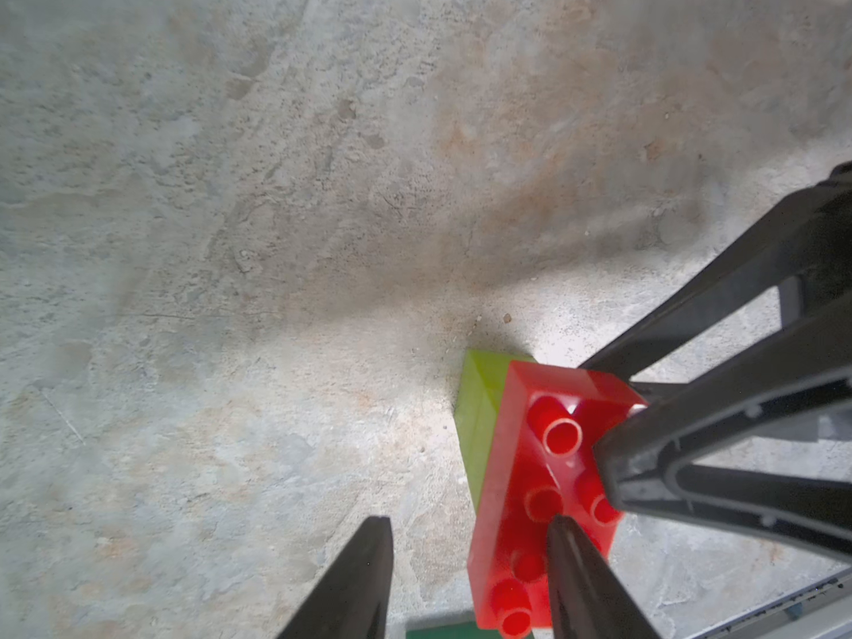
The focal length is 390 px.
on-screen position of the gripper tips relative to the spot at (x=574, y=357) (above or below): below
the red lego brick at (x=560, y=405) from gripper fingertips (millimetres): 37
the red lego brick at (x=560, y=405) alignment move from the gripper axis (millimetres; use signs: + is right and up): (20, 30)
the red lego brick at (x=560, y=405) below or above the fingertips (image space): above
